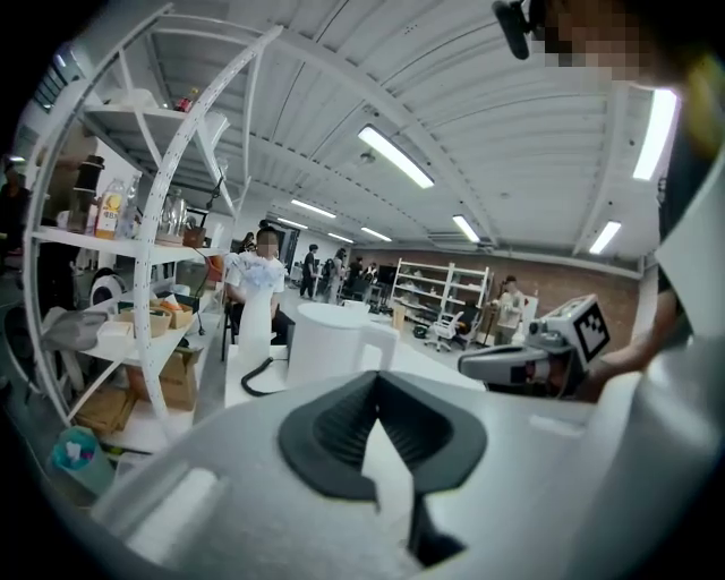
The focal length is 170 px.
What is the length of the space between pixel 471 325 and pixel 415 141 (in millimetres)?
3645

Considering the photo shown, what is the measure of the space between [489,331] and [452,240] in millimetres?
2560

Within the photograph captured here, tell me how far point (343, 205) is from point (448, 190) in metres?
2.729

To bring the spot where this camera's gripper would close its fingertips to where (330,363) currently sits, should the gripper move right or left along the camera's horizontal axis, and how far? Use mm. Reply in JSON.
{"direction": "left", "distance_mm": 72}

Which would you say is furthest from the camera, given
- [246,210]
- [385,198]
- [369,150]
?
[246,210]

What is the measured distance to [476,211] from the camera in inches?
99.24

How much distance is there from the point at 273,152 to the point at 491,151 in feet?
10.765

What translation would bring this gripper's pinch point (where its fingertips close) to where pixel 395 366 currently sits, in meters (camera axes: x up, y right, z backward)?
(-0.264, 0.093, -0.531)

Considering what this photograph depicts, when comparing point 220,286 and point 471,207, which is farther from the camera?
point 471,207

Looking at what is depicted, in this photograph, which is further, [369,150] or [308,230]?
[308,230]

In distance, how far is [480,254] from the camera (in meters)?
4.046

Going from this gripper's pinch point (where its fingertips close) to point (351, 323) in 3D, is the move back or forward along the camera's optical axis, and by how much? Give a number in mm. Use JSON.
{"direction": "forward", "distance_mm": 162}

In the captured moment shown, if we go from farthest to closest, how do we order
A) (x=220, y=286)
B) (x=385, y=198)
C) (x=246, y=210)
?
(x=246, y=210), (x=385, y=198), (x=220, y=286)

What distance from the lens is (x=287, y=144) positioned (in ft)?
6.959

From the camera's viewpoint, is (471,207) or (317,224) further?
(317,224)

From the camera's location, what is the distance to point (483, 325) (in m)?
3.746

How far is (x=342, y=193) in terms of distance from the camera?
3615 millimetres

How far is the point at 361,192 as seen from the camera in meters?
3.361

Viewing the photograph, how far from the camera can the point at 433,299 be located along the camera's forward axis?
4698 mm

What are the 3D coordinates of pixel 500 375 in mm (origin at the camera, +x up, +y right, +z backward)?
(-99, 145, -152)

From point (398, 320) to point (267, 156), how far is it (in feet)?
12.083

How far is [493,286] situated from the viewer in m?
3.710

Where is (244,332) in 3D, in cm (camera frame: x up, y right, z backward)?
(-12.5, -34.5, -39.6)

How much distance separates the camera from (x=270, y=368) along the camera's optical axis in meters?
0.422

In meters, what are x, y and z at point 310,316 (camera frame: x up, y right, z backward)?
(-0.047, -0.094, -0.259)

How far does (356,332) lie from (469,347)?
13.859ft

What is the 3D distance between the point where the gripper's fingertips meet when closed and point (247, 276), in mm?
411
